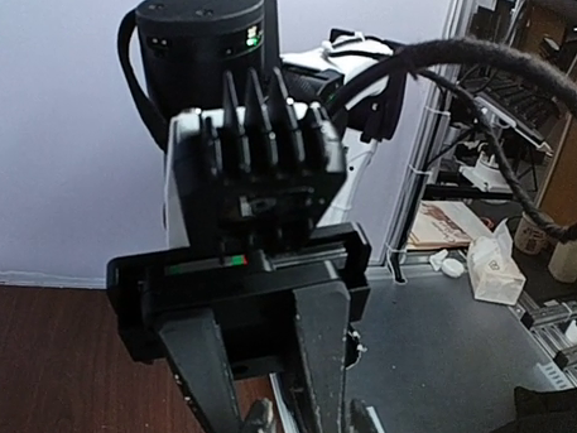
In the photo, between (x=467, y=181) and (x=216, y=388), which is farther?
(x=467, y=181)

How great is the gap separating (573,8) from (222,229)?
176.35 inches

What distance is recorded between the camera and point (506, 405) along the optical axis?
54.6cm

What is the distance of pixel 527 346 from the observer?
2.185ft

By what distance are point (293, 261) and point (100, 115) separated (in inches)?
21.07

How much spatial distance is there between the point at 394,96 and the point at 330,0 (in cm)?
22.2

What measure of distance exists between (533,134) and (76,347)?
76.5 cm

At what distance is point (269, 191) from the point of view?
0.09m

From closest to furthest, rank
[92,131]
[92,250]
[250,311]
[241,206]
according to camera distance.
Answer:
[241,206], [250,311], [92,131], [92,250]

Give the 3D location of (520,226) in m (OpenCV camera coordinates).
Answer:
(1.531, 0.078, 2.521)

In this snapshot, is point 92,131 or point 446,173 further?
point 446,173

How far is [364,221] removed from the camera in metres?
0.79

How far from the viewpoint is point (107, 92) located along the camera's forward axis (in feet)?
1.85

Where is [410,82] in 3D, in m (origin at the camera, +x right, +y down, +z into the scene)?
(0.204, -0.222, 0.664)

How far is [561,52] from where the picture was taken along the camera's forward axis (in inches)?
99.03

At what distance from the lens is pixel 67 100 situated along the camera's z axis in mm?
556

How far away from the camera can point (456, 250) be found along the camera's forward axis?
0.94m

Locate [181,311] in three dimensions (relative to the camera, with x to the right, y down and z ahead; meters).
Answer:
(-0.036, 0.032, 0.137)

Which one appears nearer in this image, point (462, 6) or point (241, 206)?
point (241, 206)

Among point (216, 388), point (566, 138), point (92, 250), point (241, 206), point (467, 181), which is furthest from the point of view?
point (566, 138)

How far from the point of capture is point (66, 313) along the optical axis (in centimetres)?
60.0

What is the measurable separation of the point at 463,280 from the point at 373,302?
0.23 meters

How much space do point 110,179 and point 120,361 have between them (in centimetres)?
27.8
